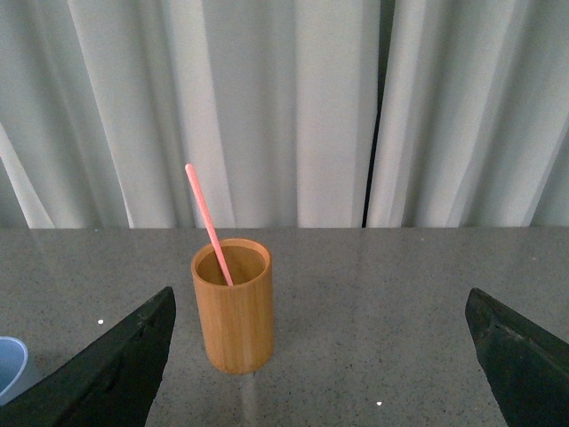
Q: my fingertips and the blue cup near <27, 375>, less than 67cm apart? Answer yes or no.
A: yes
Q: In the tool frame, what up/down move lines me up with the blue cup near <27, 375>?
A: down: 18.6cm
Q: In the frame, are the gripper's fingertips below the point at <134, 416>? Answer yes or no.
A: no
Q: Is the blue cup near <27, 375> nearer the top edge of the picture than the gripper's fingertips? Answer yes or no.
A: no
